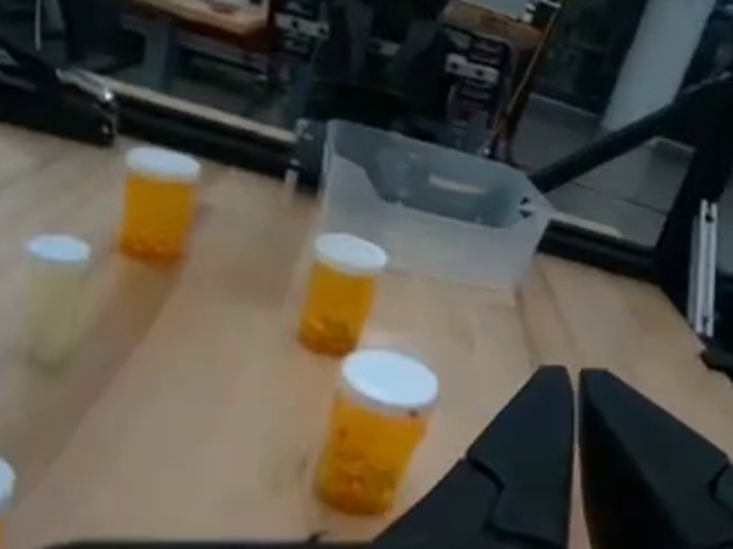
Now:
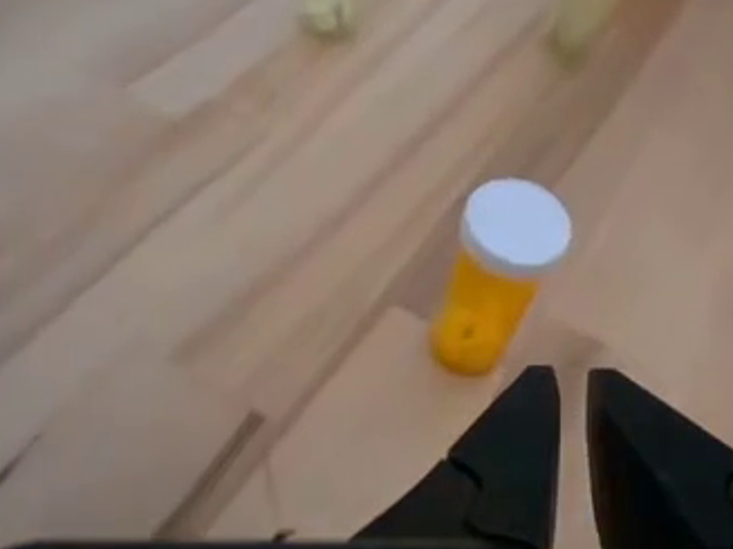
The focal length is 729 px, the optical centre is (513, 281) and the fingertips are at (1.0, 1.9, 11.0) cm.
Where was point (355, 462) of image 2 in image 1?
out of view
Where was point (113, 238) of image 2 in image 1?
out of view
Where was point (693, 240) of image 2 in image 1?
[188, 481]
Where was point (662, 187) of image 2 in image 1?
[154, 448]
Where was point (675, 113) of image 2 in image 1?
[161, 390]
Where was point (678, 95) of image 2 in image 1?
[162, 376]
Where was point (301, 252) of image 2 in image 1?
out of view
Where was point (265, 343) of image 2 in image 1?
out of view
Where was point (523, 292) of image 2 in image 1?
out of view
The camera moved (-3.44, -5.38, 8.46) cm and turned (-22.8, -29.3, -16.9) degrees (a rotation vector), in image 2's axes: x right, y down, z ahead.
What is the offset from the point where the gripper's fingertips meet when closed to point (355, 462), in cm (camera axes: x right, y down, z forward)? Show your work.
In image 1: out of view, so can't triangulate
Depth by eye ≈ 19.3 cm
Right of the camera = (x - centre x) × depth / focal length = (355 - 513) × 19.3 / 729 = -4.2 cm
Down from the camera = (y - centre y) × depth / focal length = (462 - 281) × 19.3 / 729 = 4.8 cm
From the fingertips = (right, down, depth) - fingertips = (-4.2, 4.8, 19.3) - (1.0, 1.9, 11.0) = (-5.2, 2.9, 8.3) cm
Between the fingers? no
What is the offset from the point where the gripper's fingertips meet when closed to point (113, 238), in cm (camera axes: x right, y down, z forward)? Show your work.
In image 1: out of view, so can't triangulate
Depth by eye ≈ 21.1 cm
Right of the camera = (x - centre x) × depth / focal length = (113 - 513) × 21.1 / 729 = -11.6 cm
Down from the camera = (y - centre y) × depth / focal length = (238 - 281) × 21.1 / 729 = -1.2 cm
From the fingertips = (right, down, depth) - fingertips = (-11.6, -1.2, 21.1) - (1.0, 1.9, 11.0) = (-12.6, -3.1, 10.1) cm
Between the fingers? no
